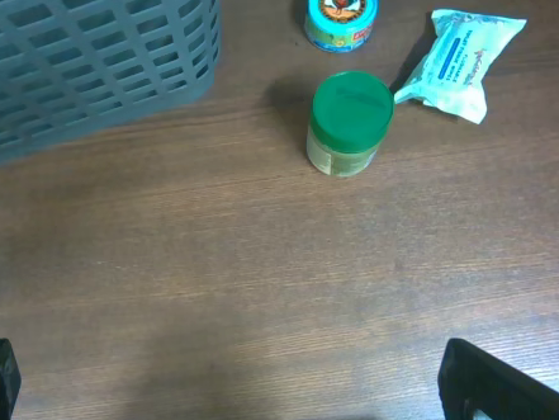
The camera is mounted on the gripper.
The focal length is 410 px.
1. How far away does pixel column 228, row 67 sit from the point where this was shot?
45.7 cm or so.
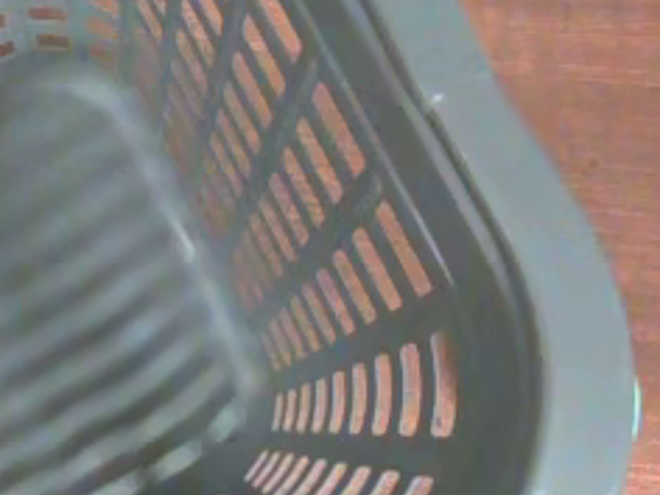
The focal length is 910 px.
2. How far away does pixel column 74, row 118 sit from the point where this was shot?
43.8 cm or so.
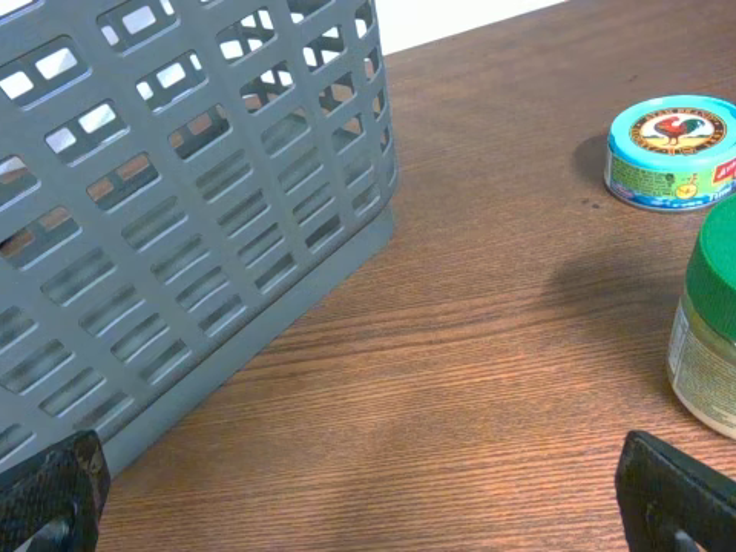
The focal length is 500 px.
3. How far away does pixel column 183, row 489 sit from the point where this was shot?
25.7 cm or so.
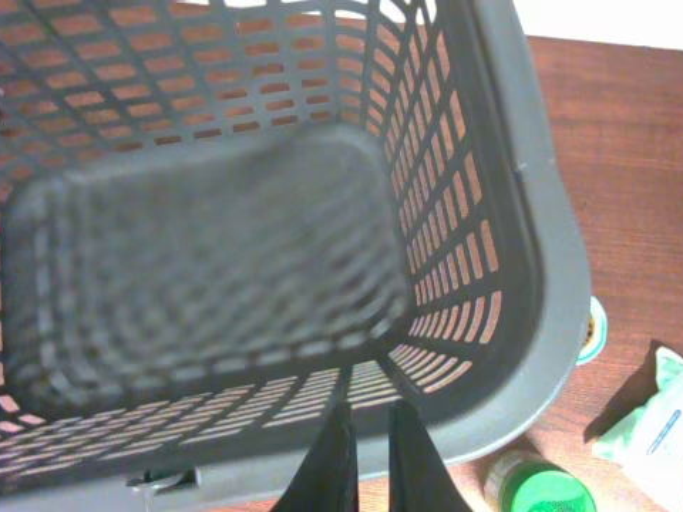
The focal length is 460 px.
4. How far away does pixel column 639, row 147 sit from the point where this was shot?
46.8 cm or so.
